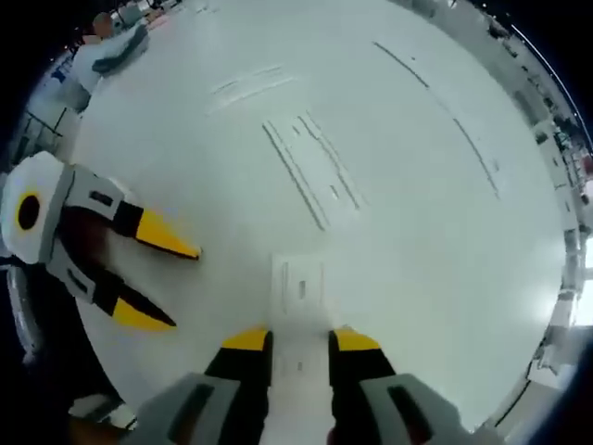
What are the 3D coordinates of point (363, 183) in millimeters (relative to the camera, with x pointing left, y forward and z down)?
(-55, 155, -45)

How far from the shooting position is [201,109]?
162mm

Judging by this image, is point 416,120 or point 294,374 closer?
point 294,374

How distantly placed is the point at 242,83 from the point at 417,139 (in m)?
0.204

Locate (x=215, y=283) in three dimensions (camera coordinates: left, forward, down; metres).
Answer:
(0.067, 0.143, 0.038)

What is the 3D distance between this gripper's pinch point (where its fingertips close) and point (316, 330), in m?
0.023

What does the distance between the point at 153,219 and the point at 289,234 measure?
106mm

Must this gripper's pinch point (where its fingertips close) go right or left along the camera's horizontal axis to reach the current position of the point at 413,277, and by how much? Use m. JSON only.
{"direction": "right", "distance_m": 0.089}

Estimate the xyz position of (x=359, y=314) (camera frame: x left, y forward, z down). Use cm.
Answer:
(-4.9, 14.3, 6.3)

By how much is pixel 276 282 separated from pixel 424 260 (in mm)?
130

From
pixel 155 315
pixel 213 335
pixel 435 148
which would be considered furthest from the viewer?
pixel 435 148

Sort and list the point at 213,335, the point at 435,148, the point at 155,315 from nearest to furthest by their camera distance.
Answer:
the point at 155,315 → the point at 213,335 → the point at 435,148

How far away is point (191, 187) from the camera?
0.152m

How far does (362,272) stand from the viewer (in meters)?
0.147

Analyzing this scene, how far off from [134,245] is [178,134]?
12.2cm

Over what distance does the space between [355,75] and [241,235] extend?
228 millimetres

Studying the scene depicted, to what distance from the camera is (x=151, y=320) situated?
0.111 meters

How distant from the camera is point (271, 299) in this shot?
14.3cm

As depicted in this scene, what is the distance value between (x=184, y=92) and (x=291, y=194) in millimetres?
205

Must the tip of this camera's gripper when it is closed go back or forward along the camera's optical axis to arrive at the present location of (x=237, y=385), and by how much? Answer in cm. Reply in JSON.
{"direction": "back", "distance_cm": 7.2}

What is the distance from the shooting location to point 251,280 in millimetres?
144

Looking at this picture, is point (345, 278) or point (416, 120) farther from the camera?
point (416, 120)

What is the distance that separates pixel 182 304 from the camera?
5.53 inches

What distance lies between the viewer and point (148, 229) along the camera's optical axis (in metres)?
0.112

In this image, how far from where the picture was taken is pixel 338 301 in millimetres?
144

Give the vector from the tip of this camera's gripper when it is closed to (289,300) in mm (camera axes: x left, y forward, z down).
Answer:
(18, 16, -6)

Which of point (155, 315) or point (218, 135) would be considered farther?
point (218, 135)
